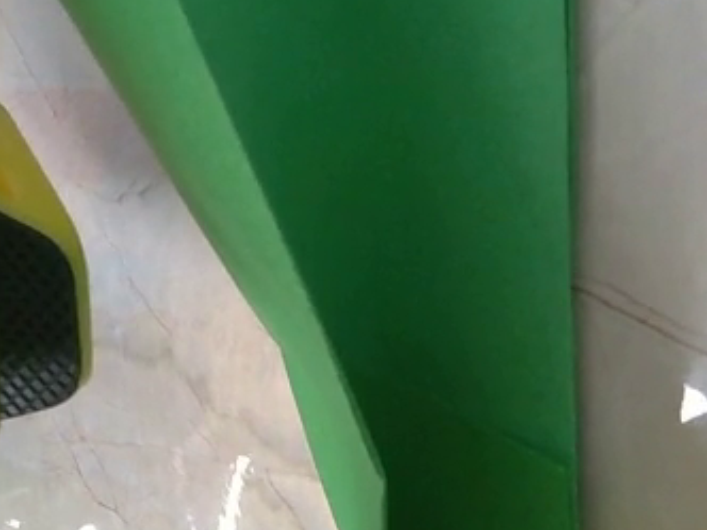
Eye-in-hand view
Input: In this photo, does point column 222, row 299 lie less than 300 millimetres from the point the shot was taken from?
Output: yes
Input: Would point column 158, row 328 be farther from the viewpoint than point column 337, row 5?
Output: yes
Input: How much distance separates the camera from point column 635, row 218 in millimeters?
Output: 68 millimetres
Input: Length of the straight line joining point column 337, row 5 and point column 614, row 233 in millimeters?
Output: 35 millimetres
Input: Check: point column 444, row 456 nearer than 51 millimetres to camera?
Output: no
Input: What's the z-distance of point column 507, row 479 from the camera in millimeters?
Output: 79 millimetres
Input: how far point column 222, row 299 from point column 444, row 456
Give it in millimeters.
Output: 49 millimetres
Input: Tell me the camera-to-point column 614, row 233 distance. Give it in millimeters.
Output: 70 millimetres
